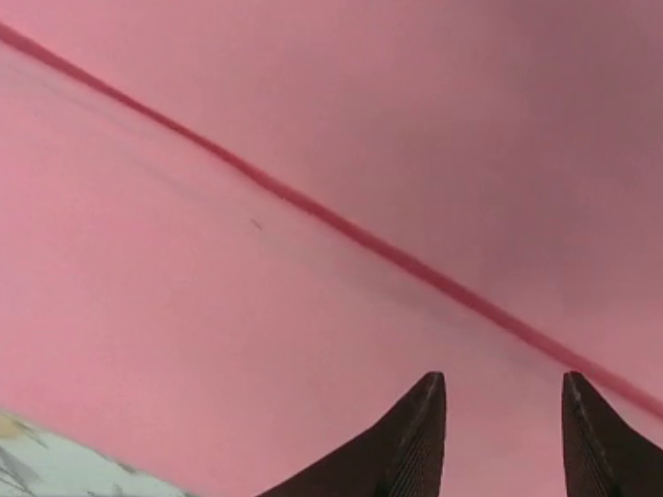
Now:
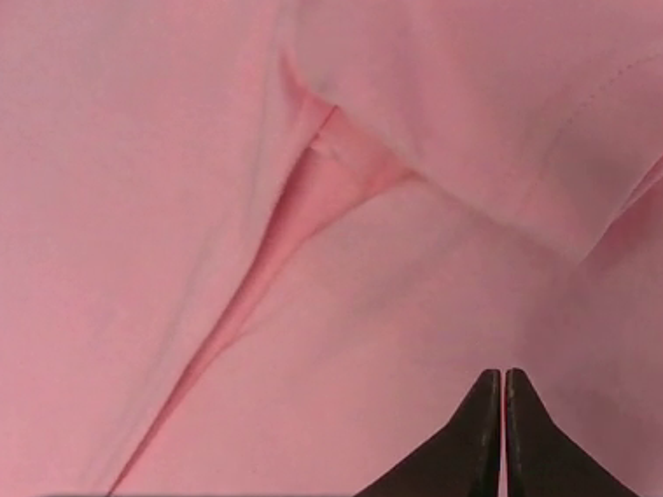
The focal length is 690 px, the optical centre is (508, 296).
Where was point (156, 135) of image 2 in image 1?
out of view
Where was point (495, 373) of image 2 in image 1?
on the gripper
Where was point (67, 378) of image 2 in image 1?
out of view
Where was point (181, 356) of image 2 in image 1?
out of view
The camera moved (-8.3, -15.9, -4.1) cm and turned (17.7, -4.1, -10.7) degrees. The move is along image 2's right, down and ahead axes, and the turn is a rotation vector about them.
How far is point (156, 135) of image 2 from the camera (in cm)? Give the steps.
Match in image 1: out of view, so can't triangulate
Depth by eye: about 17.4 cm
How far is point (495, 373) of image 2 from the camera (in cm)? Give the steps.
Match in image 1: it moves with the camera, so can't triangulate
Depth by eye: about 14.4 cm
